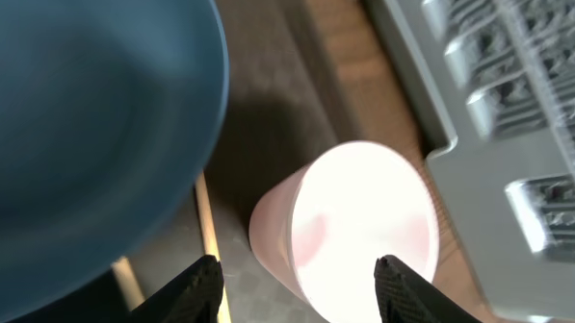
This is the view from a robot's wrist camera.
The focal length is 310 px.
pixel <513, 94> or pixel <547, 26> nearer camera: pixel <513, 94>
pixel <534, 286> camera distance: 23.1 cm
which farther pixel <79, 141> or pixel <317, 319>: pixel <317, 319>
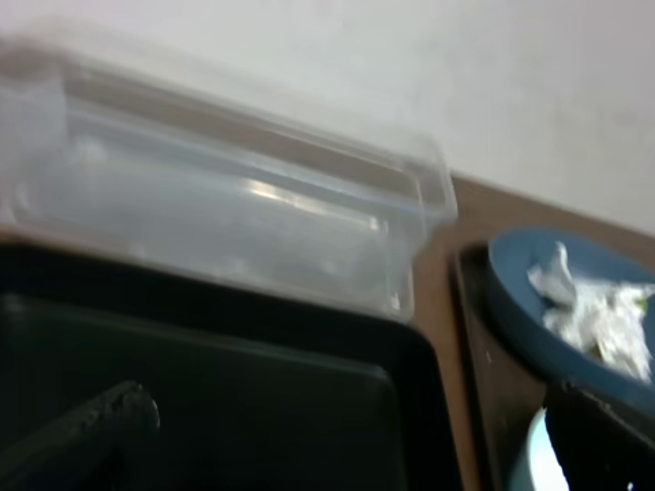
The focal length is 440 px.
pixel <519, 265> or pixel <442, 57> nearer camera: pixel <519, 265>
pixel <251, 306> camera distance: 27.3 cm
which farther pixel <650, 277> or pixel <489, 130>: pixel <489, 130>
